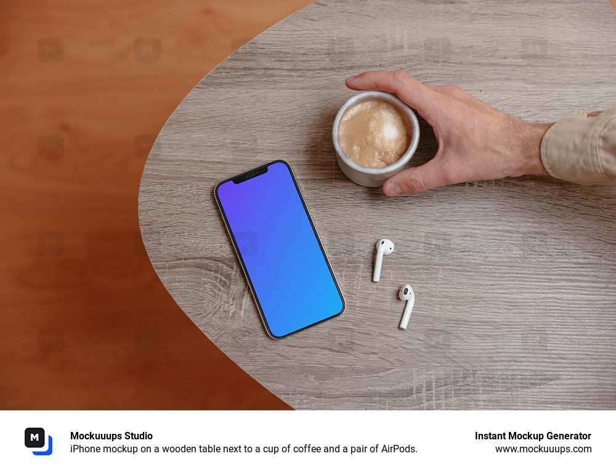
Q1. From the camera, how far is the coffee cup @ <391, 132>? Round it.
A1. Approximately 42 cm.

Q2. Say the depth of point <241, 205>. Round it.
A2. Approximately 48 cm.

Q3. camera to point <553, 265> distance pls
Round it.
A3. The depth is 47 cm.

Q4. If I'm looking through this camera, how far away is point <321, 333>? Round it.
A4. Close to 47 cm.

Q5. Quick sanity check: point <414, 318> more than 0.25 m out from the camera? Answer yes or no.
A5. yes

